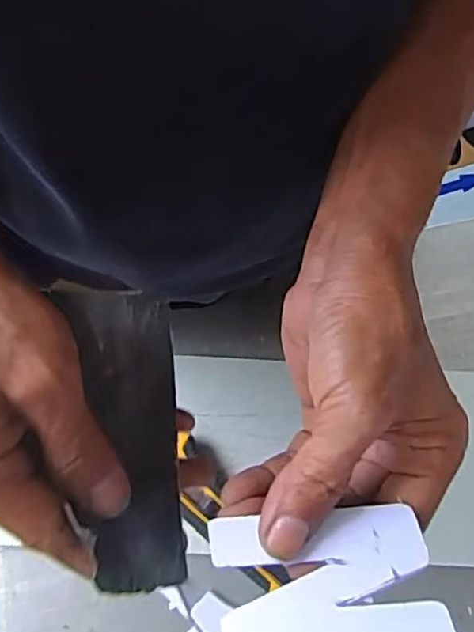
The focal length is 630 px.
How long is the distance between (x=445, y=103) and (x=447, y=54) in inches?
1.03

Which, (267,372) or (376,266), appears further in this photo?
(267,372)

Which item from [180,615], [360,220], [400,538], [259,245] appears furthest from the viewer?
[180,615]

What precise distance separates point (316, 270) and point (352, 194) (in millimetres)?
39

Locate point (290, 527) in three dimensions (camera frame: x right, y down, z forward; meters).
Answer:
(0.021, 0.079, 0.236)

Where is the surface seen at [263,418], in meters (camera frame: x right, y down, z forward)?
(0.022, 0.075, 0.465)

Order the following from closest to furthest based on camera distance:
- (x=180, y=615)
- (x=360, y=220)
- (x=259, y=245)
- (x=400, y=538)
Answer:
(x=400, y=538)
(x=360, y=220)
(x=259, y=245)
(x=180, y=615)

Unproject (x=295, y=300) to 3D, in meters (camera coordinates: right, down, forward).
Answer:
(0.027, -0.008, 0.278)

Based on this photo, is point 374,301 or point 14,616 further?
point 14,616

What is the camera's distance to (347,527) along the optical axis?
0.24 metres

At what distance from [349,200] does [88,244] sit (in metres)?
0.13

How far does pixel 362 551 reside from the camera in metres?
0.24

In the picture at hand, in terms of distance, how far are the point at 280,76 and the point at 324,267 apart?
8.6 centimetres

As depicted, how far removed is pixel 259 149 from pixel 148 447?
0.481 ft

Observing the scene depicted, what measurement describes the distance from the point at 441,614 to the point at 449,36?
9.80 inches

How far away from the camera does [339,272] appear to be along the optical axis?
255mm

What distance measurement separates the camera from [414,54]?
0.926 ft

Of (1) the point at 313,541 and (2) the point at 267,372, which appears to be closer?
(1) the point at 313,541

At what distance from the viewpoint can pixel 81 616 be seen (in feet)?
1.48

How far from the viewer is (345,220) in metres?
0.27

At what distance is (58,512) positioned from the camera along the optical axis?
0.831 ft

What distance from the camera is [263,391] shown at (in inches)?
18.42

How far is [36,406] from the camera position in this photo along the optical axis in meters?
0.25
